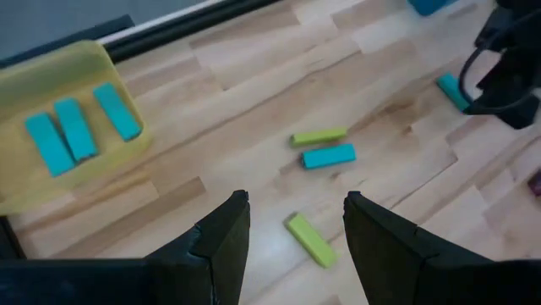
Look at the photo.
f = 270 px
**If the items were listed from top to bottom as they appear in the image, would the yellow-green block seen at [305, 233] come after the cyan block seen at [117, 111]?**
yes

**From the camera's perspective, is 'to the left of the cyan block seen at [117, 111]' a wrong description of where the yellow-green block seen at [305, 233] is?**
yes

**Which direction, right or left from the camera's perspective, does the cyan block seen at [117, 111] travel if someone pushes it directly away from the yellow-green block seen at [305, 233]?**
left

